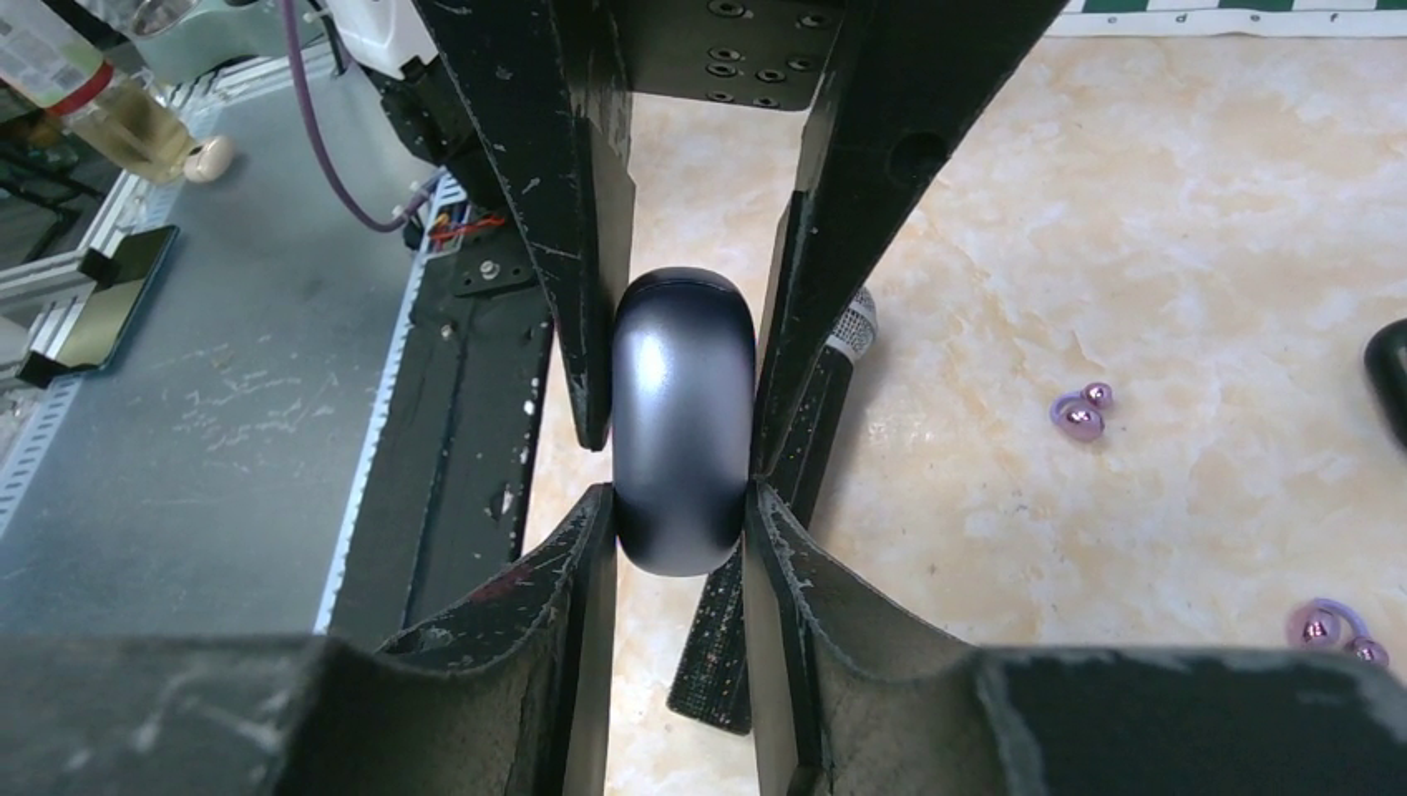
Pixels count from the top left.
Scanning the photo from top to bottom, which of the black oval pod located at (686, 344) or the mic located at (710, 679) would you reach last?
=> the mic
With scissors working down from the picture's top, which of the mic located at (710, 679) or the black oval pod located at (686, 344) do they reach first?
=> the black oval pod
If someone denied that the black oval pod located at (686, 344) is farther from the camera than the mic located at (710, 679), would they be right or wrong?
=> right
Suppose a sound pulse were emitted from the camera. Which would it hit later, the black oval pod located at (686, 344) or the mic located at (710, 679)?
=> the mic
